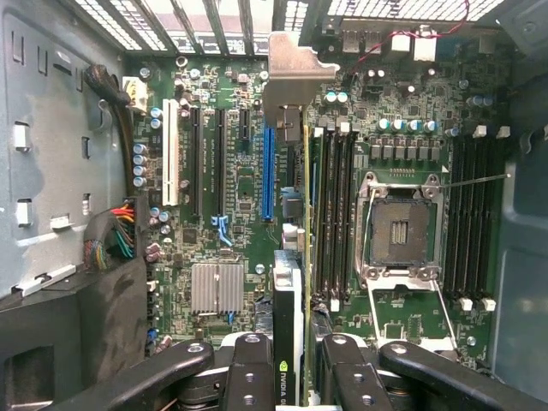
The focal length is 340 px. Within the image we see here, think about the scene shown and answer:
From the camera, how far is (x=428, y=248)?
297mm

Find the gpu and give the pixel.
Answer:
(288, 300)

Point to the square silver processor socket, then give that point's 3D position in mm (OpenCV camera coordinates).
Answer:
(398,232), at (110, 20, 294)

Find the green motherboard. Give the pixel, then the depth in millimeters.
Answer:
(241, 248), 294 millimeters

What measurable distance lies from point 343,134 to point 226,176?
104mm

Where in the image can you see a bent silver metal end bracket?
(287, 77)

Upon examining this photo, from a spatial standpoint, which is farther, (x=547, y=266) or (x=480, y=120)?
(x=480, y=120)

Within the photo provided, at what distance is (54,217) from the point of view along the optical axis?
0.640 feet

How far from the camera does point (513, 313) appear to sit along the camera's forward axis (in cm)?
28.1

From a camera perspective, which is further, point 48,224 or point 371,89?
point 371,89

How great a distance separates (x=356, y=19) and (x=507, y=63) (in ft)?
0.475

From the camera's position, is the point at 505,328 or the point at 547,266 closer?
the point at 547,266

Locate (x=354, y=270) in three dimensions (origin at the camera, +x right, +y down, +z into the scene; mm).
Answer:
(71, 54, 297)

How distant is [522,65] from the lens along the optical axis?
26.8cm

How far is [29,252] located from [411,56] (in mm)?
287

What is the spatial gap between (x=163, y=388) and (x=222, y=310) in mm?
214

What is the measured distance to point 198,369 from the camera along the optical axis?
0.304ft

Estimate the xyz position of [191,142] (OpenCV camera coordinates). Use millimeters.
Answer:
(-69, -56, 283)

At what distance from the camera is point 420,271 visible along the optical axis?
0.295m

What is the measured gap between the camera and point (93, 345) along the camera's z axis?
19.3 cm

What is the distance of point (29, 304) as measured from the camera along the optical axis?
159 millimetres
